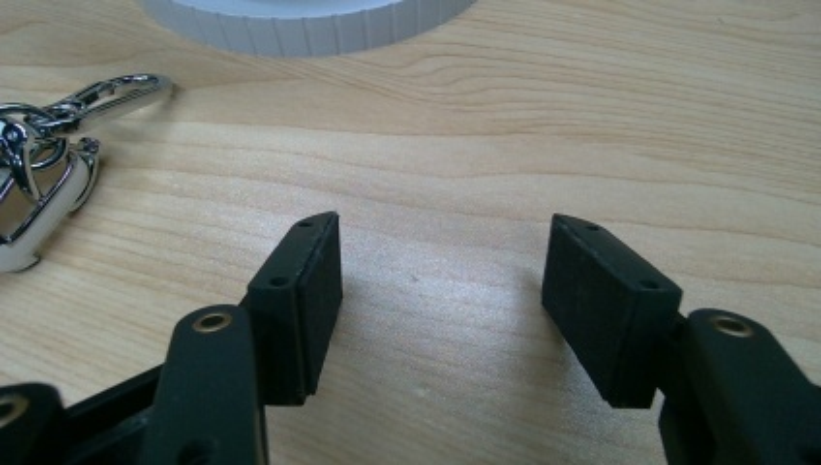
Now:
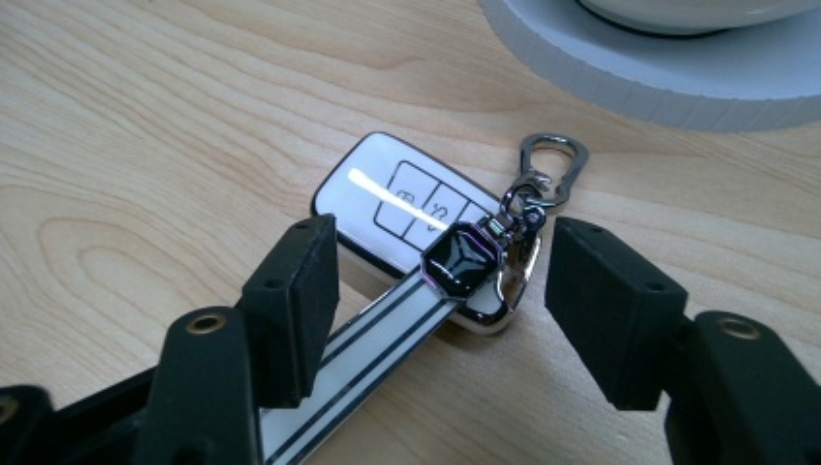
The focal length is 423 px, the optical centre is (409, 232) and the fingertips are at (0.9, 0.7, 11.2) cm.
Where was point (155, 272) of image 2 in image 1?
out of view
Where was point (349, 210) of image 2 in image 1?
out of view
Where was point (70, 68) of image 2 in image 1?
out of view
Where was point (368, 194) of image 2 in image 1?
out of view
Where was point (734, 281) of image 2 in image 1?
[294, 182]
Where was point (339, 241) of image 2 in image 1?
out of view
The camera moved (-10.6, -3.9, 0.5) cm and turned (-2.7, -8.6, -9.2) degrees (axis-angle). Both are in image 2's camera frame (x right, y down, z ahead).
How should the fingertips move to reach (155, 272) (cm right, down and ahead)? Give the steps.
Same point in image 1: out of view, so can't triangulate
Depth by eye ≈ 13.4 cm
Right of the camera = (x − centre x) × depth ÷ focal length = (155 − 409) × 13.4 ÷ 423 = -8.0 cm
Down from the camera = (y − centre y) × depth ÷ focal length = (272 − 232) × 13.4 ÷ 423 = 1.3 cm
From the fingertips = (right, down, depth) − fingertips = (-8.0, 1.3, 13.4) − (0.9, 0.7, 11.2) = (-8.9, 0.6, 2.2) cm
Would the fingertips close on that exact spot? no
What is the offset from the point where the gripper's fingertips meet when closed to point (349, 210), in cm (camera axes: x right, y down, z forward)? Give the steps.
Same point in image 1: out of view, so can't triangulate
Depth by eye ≈ 12.1 cm
Right of the camera = (x − centre x) × depth ÷ focal length = (349 − 409) × 12.1 ÷ 423 = -1.7 cm
Down from the camera = (y − centre y) × depth ÷ focal length = (210 − 232) × 12.1 ÷ 423 = -0.6 cm
From the fingertips = (right, down, depth) − fingertips = (-1.7, -0.6, 12.1) − (0.9, 0.7, 11.2) = (-2.6, -1.3, 0.9) cm
Would the fingertips close on that exact spot? maybe
